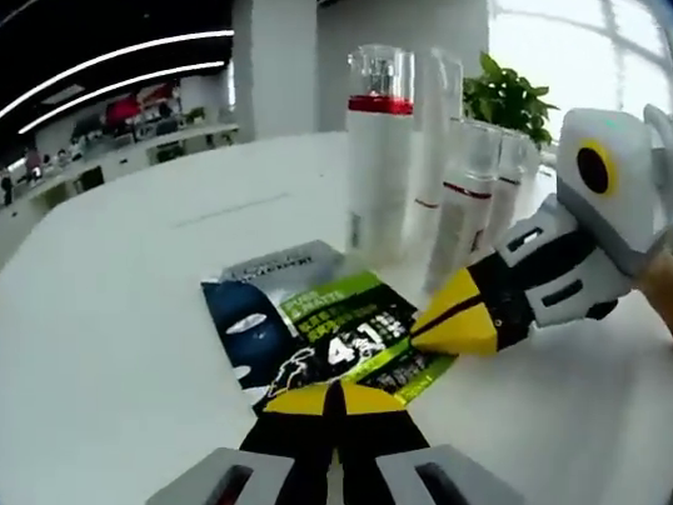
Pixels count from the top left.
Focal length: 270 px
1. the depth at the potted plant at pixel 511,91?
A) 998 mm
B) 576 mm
B
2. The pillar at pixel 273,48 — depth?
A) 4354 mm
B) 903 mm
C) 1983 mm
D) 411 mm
C
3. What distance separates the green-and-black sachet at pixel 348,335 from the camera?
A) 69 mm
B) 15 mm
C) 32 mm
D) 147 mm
D
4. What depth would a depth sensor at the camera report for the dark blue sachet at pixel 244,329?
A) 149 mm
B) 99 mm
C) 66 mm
A
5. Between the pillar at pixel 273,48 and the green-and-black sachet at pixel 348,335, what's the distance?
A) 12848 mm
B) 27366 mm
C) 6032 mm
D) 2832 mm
D
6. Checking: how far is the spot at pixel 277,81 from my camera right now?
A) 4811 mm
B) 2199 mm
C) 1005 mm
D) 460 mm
B
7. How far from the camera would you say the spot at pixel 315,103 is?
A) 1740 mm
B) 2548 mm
B
